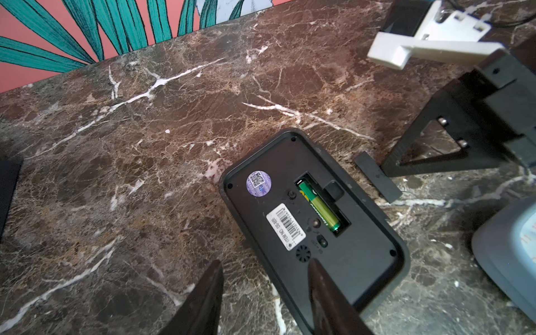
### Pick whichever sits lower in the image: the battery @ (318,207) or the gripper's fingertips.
The gripper's fingertips are lower in the image.

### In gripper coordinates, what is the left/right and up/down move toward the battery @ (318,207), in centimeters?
To line the gripper up with the battery @ (318,207) in its own frame, it should move 5.0 cm right and 2.3 cm down.

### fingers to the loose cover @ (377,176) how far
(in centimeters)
16.8 cm.

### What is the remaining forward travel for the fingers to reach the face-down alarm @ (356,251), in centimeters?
Approx. 4.1 cm.

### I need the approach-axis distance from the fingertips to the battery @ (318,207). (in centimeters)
Something like 7.3 cm.

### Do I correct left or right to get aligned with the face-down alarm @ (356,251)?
Right, I think.

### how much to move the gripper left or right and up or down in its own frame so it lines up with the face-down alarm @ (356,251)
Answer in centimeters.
Move the gripper 7.4 cm right and 3.9 cm down.

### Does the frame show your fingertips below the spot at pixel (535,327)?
No.

